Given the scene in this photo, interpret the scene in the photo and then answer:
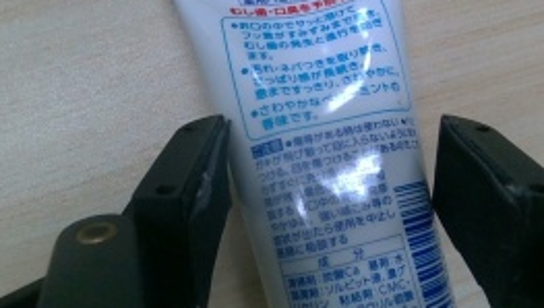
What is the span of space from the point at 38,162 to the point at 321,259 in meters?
0.079

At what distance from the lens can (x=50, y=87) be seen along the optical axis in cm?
11.7

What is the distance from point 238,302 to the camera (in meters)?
0.122

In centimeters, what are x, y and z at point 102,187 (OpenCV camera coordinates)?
(-4.4, 0.8, 11.8)

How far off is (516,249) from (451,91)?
7.3cm

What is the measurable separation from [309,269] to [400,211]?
0.064 feet

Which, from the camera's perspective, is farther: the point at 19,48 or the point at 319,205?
the point at 19,48

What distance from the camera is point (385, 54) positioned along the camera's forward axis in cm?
8.7

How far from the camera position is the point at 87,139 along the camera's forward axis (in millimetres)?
118

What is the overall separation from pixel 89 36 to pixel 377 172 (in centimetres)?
8.3

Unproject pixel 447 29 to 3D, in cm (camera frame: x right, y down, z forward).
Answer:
(5.2, -3.7, 12.8)

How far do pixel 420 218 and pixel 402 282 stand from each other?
0.012m

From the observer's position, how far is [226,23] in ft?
0.298

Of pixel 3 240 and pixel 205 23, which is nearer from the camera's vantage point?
pixel 205 23

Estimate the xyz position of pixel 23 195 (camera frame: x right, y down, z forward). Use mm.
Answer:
(-63, 10, 116)

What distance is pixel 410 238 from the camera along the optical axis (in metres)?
0.081

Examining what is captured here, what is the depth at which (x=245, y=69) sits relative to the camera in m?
0.088

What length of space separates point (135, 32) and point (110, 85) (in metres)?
0.016

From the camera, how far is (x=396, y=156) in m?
0.084

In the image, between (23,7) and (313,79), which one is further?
(23,7)

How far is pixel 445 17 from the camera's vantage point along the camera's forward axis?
0.128m
